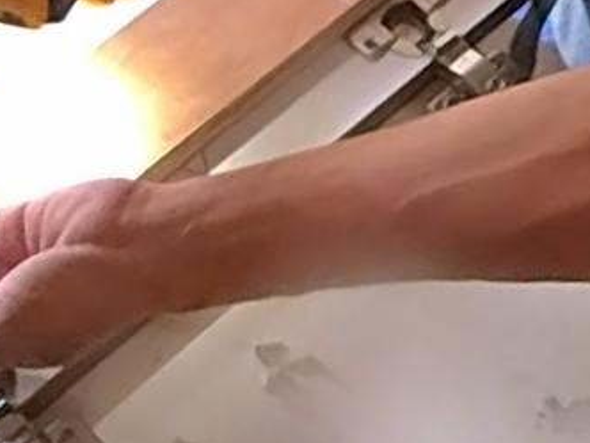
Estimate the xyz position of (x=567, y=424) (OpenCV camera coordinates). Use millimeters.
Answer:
(125, 93, 486)

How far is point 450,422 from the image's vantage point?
0.497 metres

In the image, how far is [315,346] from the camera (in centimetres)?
51.1

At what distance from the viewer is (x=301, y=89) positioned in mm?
556

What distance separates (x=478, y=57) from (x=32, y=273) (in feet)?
0.819

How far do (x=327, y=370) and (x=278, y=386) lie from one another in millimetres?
25

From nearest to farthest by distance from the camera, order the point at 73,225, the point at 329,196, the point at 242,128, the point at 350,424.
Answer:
the point at 329,196 → the point at 73,225 → the point at 350,424 → the point at 242,128

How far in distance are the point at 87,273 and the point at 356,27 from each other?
22.2 centimetres

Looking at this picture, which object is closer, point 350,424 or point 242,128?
point 350,424

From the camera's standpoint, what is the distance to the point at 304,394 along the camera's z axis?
50.5 cm

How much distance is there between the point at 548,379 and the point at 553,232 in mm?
168

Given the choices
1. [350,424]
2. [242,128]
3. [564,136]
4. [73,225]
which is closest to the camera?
[564,136]

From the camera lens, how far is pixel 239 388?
1.665 ft

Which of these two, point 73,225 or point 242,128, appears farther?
point 242,128

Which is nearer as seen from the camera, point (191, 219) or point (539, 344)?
point (191, 219)

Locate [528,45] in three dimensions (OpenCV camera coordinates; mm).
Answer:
(118, -89, 537)

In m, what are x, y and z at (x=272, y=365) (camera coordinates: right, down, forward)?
(-0.011, 0.069, 0.509)

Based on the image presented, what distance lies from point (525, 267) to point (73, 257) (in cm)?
17.9

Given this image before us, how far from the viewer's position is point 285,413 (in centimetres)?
50.3

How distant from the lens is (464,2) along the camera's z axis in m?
0.568

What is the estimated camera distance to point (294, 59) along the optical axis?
0.556m

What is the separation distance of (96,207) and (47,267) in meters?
0.033

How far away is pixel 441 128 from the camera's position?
37.4 centimetres
